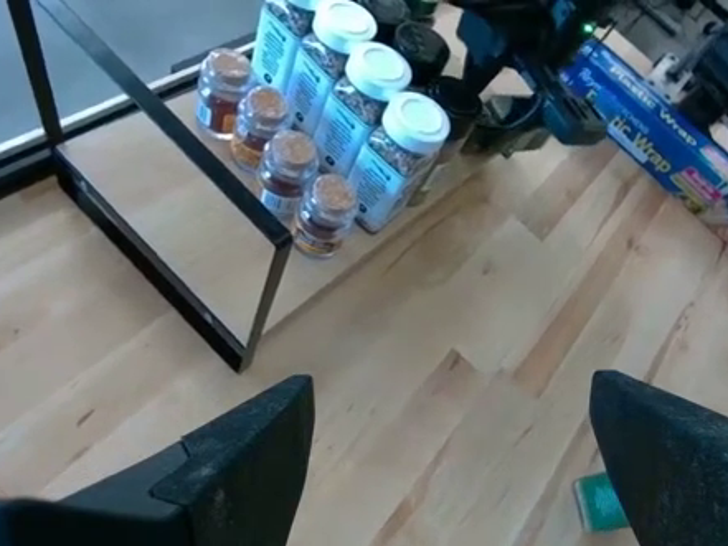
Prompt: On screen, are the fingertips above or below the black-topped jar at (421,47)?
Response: Below.

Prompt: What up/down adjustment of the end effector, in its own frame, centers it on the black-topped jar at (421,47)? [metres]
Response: 0.097 metres up.

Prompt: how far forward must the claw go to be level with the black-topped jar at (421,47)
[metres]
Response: Approx. 0.334 metres.

